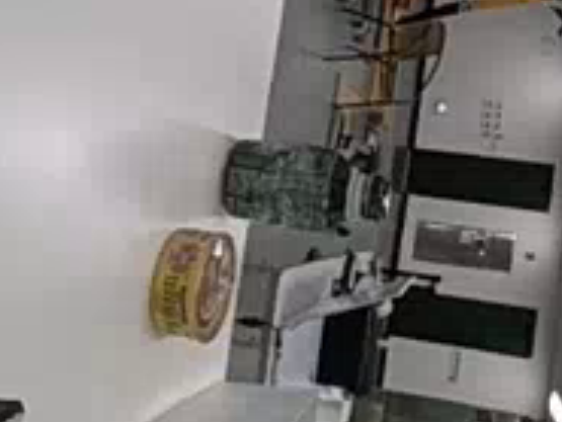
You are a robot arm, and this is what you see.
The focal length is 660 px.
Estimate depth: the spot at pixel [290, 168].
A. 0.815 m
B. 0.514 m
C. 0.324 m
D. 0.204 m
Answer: B. 0.514 m
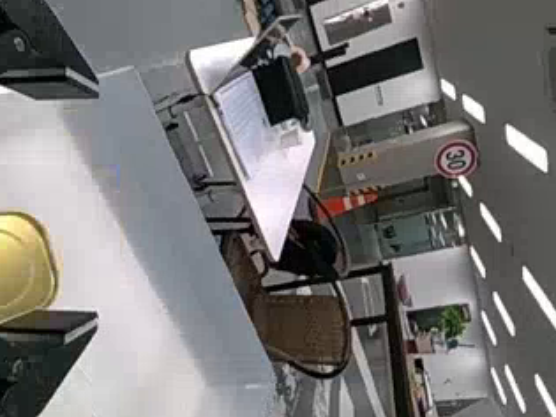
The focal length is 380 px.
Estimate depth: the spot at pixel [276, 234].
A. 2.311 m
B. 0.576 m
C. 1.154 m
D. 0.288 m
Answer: C. 1.154 m
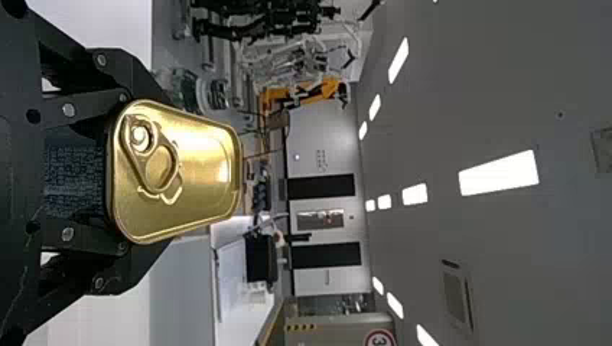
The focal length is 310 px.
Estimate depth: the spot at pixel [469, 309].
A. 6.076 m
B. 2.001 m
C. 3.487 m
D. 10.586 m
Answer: C. 3.487 m
